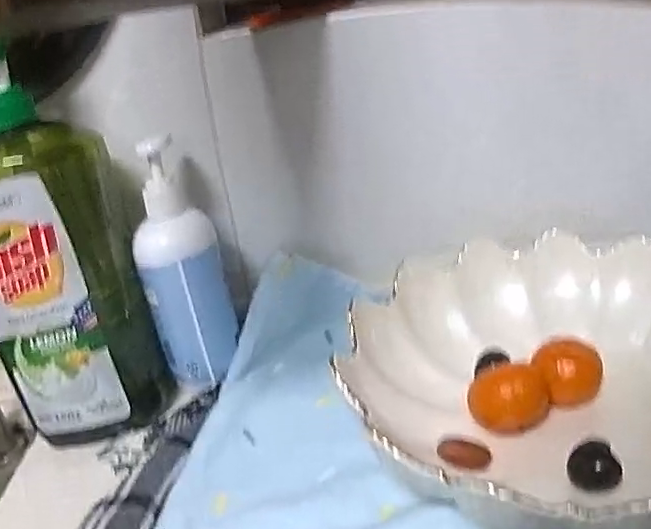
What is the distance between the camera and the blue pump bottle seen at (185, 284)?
41.0 cm
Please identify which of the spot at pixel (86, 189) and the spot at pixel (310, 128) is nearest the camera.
The spot at pixel (86, 189)
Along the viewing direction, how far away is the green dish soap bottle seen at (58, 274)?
36.7 cm
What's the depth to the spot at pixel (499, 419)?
32.4 cm
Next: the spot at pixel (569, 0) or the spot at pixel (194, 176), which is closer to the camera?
The spot at pixel (569, 0)
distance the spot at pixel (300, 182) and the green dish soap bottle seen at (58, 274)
18.6 cm
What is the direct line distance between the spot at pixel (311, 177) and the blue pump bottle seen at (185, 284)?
12.2 cm
